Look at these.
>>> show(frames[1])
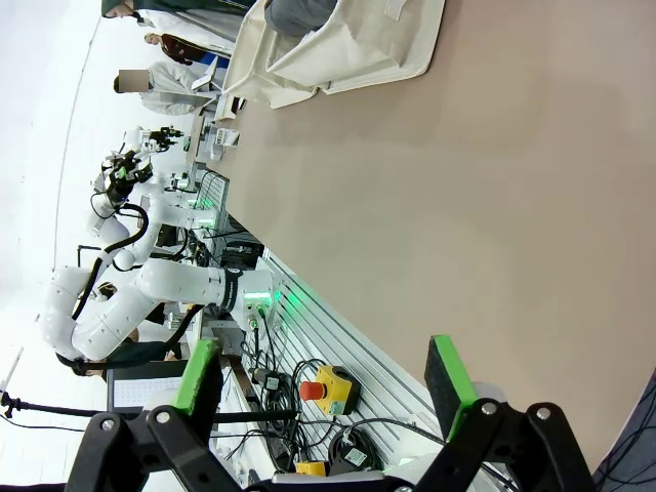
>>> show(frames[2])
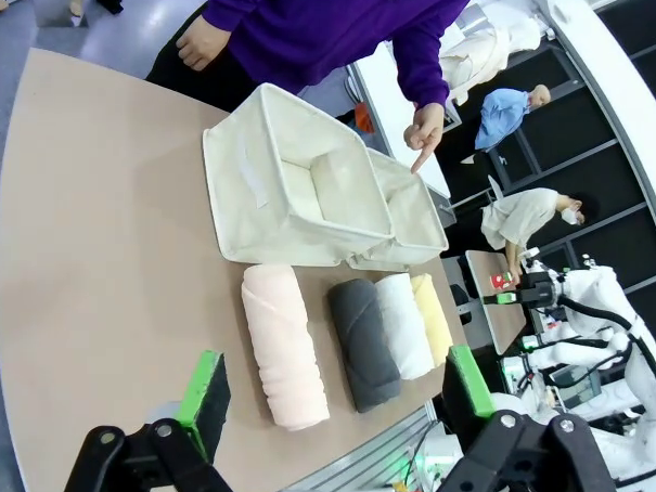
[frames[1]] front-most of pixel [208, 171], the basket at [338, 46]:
The basket at [338, 46].
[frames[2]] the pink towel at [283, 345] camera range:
19 in.
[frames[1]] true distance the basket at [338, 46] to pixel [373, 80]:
4 in.
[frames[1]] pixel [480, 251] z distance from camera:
12 in.
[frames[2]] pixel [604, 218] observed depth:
145 in.
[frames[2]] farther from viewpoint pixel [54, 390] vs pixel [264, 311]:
Pixel [264, 311].
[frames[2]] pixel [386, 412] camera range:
27 in.
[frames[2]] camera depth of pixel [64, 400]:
11 in.
